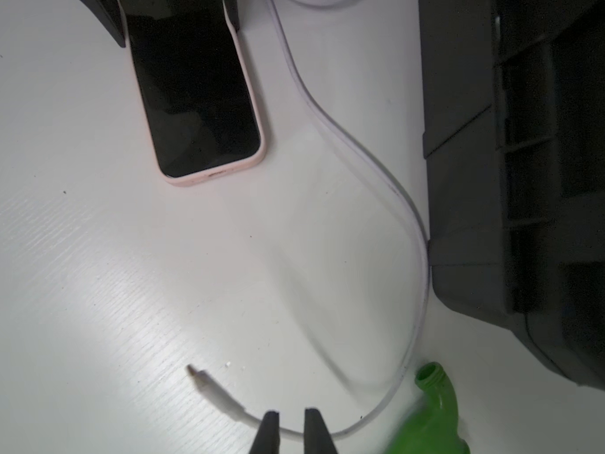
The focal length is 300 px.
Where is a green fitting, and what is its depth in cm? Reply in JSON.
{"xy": [427, 445], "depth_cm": 18.3}
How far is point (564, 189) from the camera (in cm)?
9.5
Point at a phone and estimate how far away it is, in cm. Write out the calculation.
Location: (206, 130)
Edge pixels: (141, 95), (246, 71)
Size in the image = √((246 − 141)² + (95 − 71)²) = 108 px
Actual size ≈ 7.4 cm
Depth = focal length × actual size ÷ size in the image = 300 × 7.4 ÷ 108 = 20.6 cm
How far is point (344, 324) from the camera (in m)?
0.20
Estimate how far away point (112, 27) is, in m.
0.20
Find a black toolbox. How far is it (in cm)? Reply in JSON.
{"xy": [571, 91], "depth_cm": 9.6}
